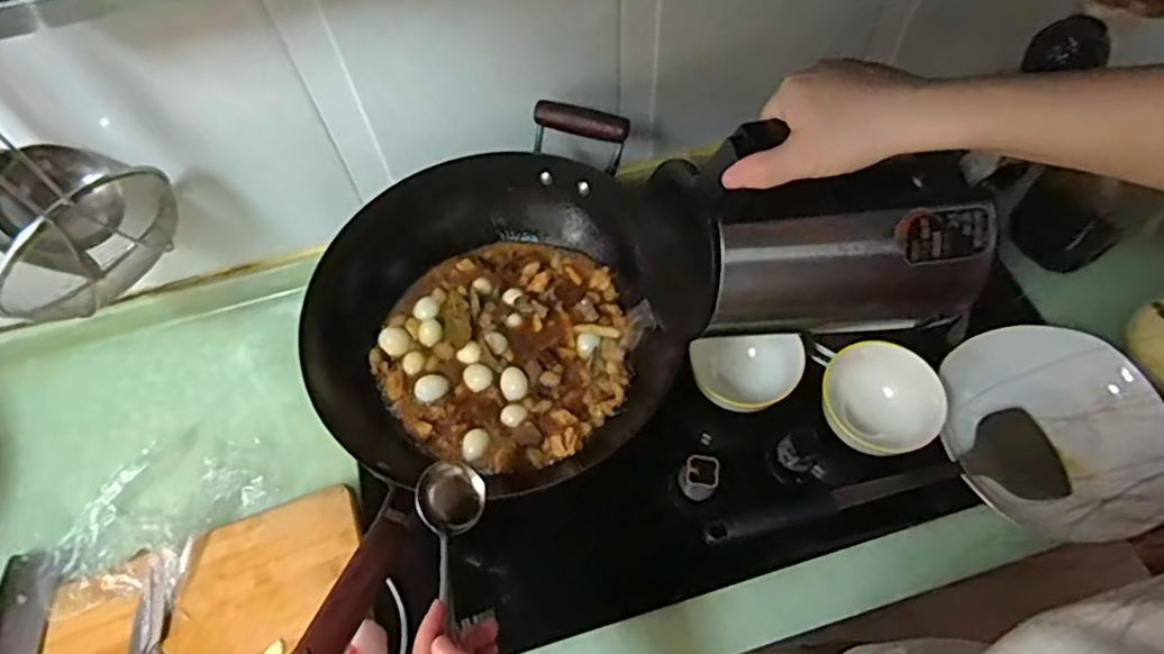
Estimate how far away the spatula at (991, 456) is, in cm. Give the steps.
Opposite edges: (703, 530), (1071, 483)
Actual span ≈ 37.2 cm
Apparent span = √((1071 − 703)² + (530 − 483)²) = 371 px
Focal length ≈ 690 px
Depth = focal length × actual span / apparent span = 690 × 37.2 / 371 = 69.2 cm
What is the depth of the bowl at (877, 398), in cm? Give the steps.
Opposite edges: (821, 398), (948, 398)
Actual span ≈ 12.8 cm
Apparent span = 948 − 821 = 127 px
Depth = focal length × actual span / apparent span = 690 × 12.8 / 127 = 69.5 cm
